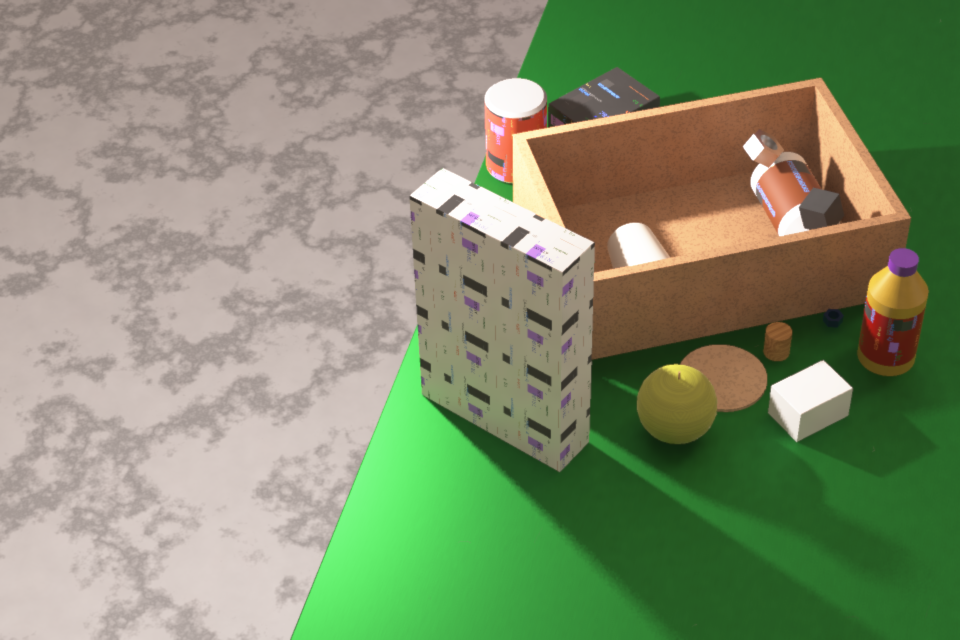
Between the nut at pixel 763,148 and point 573,33, the distance is 0.44 metres.
Measured from the camera, point 378,387 sits behind the nut at pixel 763,148 by 1.15 metres.
Looking through the camera, the box at pixel 503,317 is about 1.89 metres away.
Looking through the camera, the coaster at pixel 730,375 is about 2.08 metres away.
